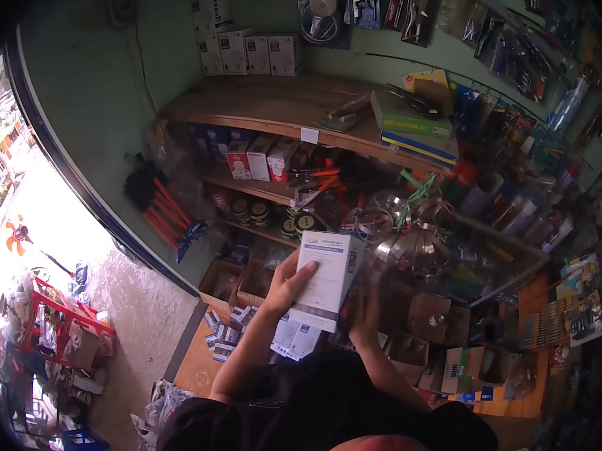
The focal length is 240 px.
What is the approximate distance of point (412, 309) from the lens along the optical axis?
1328mm

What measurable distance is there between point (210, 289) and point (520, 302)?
2.243m

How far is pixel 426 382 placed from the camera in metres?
1.106

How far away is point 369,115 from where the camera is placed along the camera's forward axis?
58.6 cm

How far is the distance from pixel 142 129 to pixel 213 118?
0.304m

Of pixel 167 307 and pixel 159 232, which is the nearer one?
pixel 159 232

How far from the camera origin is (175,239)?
101.3 centimetres

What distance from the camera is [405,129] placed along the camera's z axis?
1.597ft

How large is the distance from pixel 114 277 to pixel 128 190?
163.8 centimetres

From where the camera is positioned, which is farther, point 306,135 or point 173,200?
point 173,200

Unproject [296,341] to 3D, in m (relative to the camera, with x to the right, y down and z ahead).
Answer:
(-0.026, 0.515, 0.957)

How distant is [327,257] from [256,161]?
1.932ft

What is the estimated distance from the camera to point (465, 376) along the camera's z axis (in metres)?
0.800

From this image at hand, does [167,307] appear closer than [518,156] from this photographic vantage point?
No

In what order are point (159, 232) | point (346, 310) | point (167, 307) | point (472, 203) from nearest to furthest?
point (346, 310) → point (472, 203) → point (159, 232) → point (167, 307)

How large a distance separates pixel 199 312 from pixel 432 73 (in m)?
1.983

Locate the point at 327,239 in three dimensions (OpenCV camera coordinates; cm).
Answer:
(4.9, 2.7, 43.9)

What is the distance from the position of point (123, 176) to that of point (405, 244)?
3.417 ft

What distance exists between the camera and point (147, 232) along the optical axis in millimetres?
869

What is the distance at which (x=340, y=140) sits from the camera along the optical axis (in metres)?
0.573

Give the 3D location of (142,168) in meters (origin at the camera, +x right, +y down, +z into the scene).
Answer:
(-0.616, -0.221, 0.741)

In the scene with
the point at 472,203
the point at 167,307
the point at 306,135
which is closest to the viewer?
the point at 306,135

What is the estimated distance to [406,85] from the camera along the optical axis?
718 millimetres
